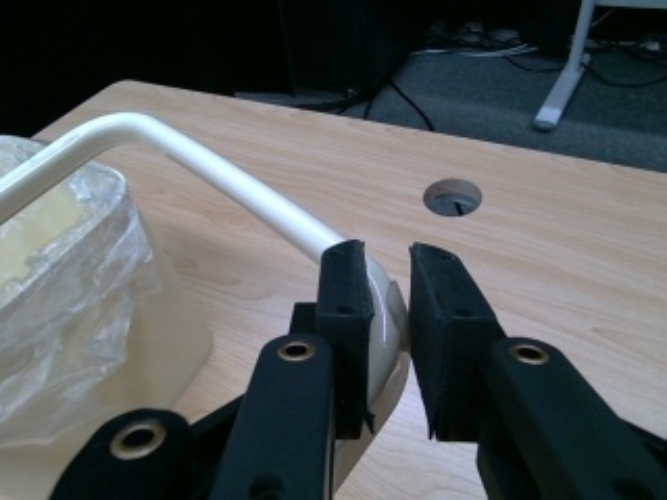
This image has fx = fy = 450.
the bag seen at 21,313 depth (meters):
0.194
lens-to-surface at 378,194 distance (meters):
0.411
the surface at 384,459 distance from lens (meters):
0.258
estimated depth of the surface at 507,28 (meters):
1.900
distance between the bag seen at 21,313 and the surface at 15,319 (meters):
0.003
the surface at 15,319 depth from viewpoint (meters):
0.193
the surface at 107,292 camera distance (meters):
0.217
